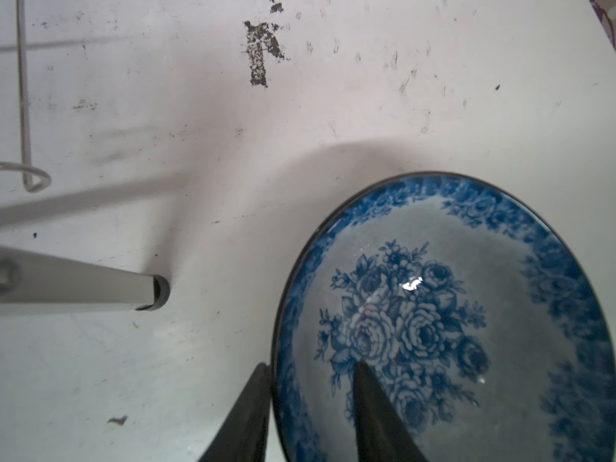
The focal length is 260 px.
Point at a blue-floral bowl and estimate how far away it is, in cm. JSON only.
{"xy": [437, 286], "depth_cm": 12.7}
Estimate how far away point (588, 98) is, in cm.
19.5
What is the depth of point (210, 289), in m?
0.13
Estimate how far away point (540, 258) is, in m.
0.10
